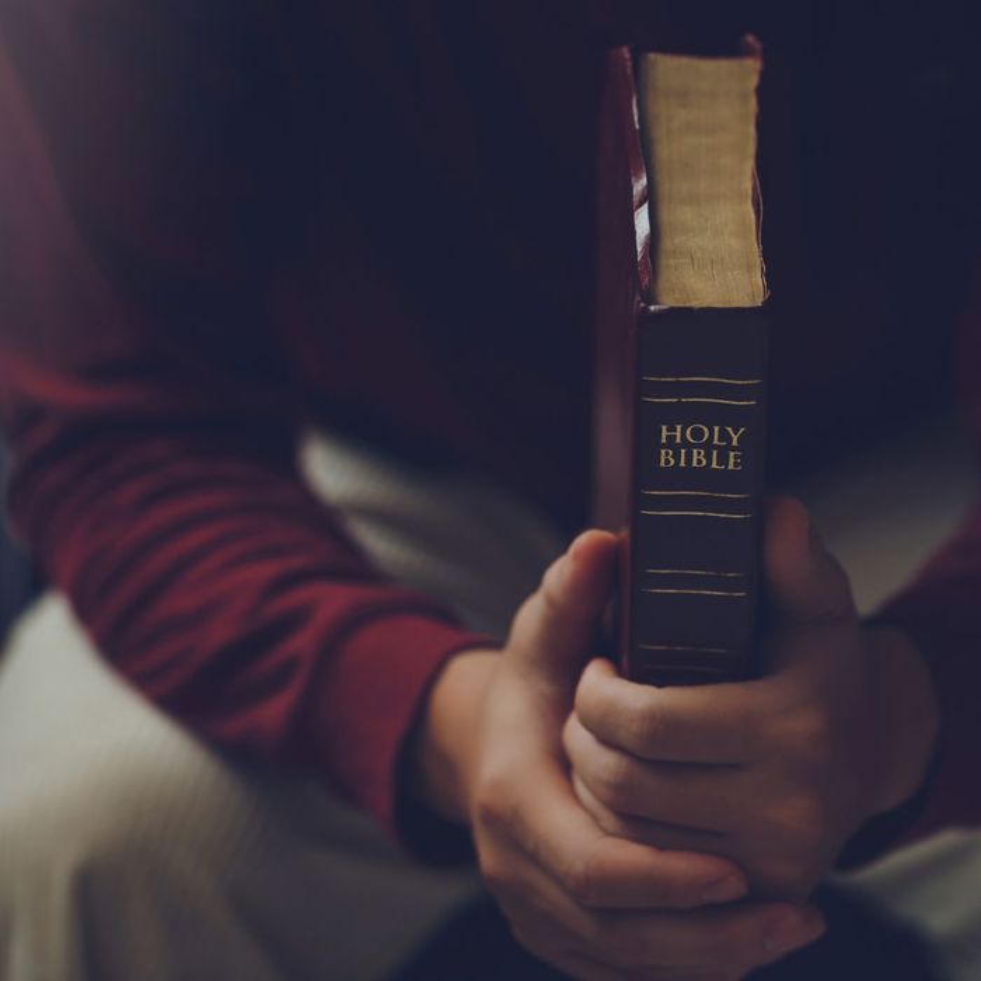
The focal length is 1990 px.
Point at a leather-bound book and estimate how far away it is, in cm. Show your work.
Position in the image: (684, 359)
Edge pixels: (678, 56), (690, 678)
Span in pixels = sqrt((690 - 678)^2 + (678 - 56)^2) = 622 px
True span: about 15.5 cm
Depth = focal length * true span / span in pixels = 1990 * 15.5 / 622 = 49.6 cm
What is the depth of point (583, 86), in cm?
63.4
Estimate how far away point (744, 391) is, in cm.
47.4
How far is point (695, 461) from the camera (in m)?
0.484
